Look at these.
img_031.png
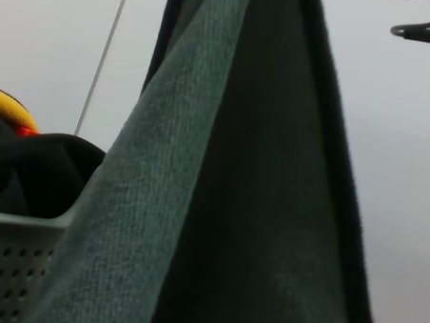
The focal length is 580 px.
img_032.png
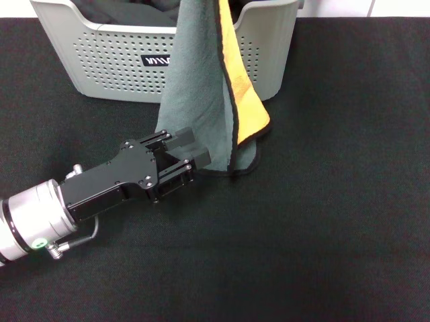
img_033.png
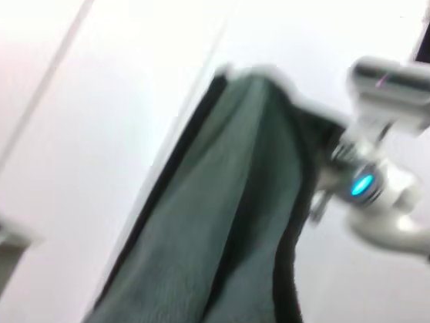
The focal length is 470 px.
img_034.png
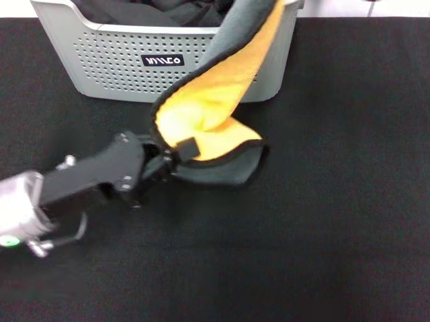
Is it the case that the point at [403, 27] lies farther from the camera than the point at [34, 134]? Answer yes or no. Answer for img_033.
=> Yes.
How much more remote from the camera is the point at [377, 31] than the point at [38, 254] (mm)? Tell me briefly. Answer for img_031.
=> 578 millimeters farther.
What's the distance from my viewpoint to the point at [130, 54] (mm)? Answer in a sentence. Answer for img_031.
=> That's 663 millimeters.
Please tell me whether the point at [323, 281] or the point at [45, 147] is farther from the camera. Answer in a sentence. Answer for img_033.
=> The point at [323, 281] is the more distant one.
